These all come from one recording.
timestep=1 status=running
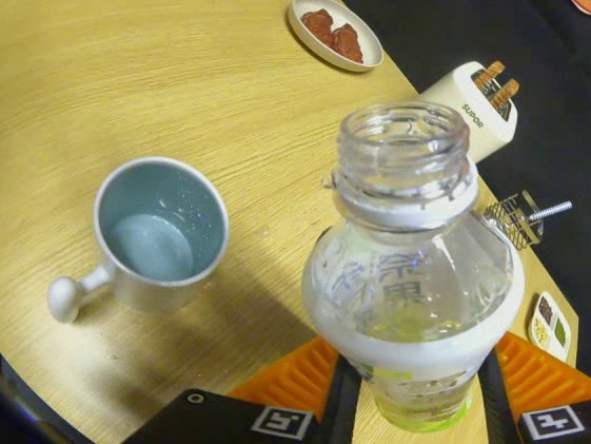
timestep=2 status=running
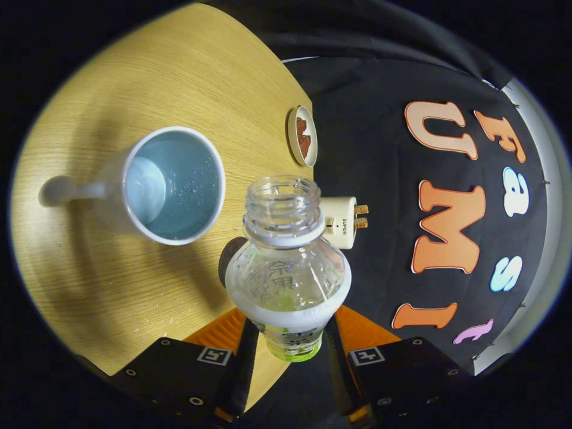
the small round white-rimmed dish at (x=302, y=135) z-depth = 517 mm.
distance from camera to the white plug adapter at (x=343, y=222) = 378 mm.
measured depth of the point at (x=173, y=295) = 161 mm.
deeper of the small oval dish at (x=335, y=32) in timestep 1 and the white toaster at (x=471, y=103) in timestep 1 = The small oval dish.
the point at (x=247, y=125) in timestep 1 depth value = 329 mm.
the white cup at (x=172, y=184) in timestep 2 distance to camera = 144 mm.
